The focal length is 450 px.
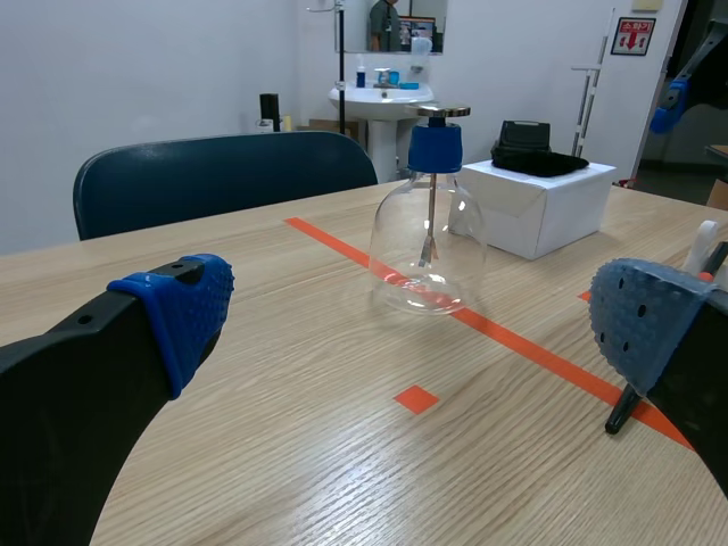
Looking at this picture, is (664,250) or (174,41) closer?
(664,250)

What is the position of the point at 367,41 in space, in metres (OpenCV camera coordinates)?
(0.002, -1.363, 2.528)

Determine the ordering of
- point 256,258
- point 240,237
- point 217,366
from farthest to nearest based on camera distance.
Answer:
point 240,237, point 256,258, point 217,366

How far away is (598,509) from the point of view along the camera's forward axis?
0.671 feet

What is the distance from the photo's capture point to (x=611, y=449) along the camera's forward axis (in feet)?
0.778

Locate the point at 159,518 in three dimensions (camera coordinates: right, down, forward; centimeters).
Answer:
(-9.1, 10.4, 19.3)

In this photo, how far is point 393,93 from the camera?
2.350 metres

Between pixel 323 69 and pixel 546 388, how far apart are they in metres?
2.485

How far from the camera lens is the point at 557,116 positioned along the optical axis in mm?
2415

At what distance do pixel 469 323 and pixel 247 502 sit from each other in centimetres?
20.8

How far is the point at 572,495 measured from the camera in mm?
211

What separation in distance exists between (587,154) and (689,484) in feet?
8.554

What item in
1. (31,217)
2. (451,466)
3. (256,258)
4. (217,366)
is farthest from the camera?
(31,217)

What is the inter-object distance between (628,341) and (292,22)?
8.253 ft

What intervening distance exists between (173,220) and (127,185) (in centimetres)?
6.4

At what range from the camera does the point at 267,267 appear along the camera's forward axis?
42.2 centimetres

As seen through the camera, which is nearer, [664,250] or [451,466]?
[451,466]

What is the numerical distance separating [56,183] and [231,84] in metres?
0.816

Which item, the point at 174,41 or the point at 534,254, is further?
the point at 174,41

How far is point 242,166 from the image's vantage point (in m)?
0.631

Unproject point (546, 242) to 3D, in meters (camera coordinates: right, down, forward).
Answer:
(0.185, -0.040, 0.463)

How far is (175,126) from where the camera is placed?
66.93 inches

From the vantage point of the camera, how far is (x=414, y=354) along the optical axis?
0.308 metres
